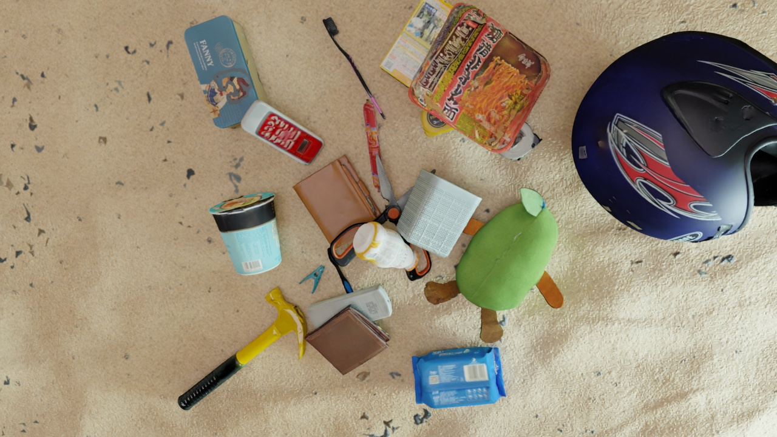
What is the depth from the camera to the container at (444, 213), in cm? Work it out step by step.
Edges: (451, 183), (419, 247)
True size across the line of sight ≈ 11.4 cm
Apparent size = √((451 - 419)² + (247 - 183)²) = 72 px
Focal length ≈ 560 px
Distance = focal length × true size / apparent size = 560 × 11.4 / 72 = 88.7 cm
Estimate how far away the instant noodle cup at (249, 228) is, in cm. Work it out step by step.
Edges: (240, 196), (259, 273)
True size across the line of sight ≈ 13.5 cm
Apparent size = √((259 - 240)² + (273 - 196)²) = 79 px
Distance = focal length × true size / apparent size = 560 × 13.5 / 79 = 95.7 cm
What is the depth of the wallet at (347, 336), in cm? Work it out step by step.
Edges: (324, 357), (373, 322)
True size across the line of sight ≈ 10.5 cm
Apparent size = √((373 - 324)² + (357 - 322)²) = 60 px
Distance = focal length × true size / apparent size = 560 × 10.5 / 60 = 98.0 cm
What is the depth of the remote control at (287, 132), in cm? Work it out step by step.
Edges: (246, 111), (317, 154)
True size across the line of sight ≈ 13.6 cm
Apparent size = √((317 - 246)² + (154 - 111)²) = 83 px
Distance = focal length × true size / apparent size = 560 × 13.6 / 83 = 91.8 cm
